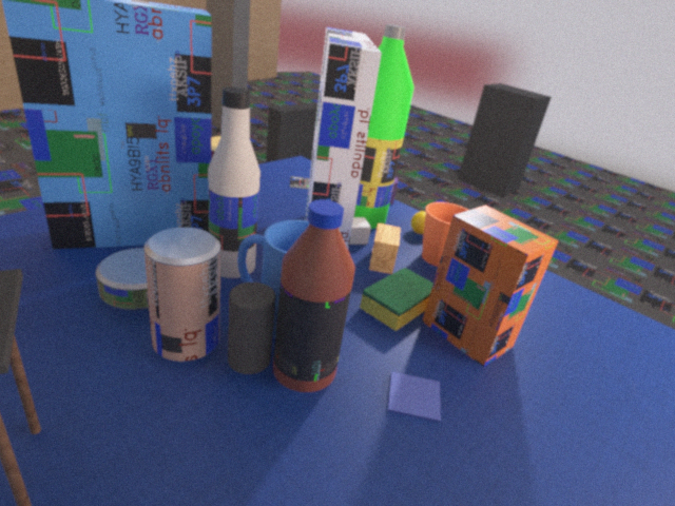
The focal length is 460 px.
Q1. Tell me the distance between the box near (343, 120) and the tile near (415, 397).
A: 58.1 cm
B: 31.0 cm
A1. B

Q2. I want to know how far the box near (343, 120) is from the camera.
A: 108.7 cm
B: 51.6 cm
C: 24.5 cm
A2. B

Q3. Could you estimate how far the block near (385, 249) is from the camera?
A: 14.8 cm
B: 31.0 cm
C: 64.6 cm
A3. C

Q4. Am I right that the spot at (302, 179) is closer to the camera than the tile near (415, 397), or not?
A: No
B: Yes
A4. A

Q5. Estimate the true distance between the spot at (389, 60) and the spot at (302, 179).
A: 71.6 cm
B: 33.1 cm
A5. B

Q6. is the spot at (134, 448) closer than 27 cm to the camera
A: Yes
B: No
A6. B

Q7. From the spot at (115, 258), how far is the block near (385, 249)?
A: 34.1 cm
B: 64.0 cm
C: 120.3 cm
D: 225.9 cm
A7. A

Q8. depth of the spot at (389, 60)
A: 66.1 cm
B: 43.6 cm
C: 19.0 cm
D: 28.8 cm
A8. A

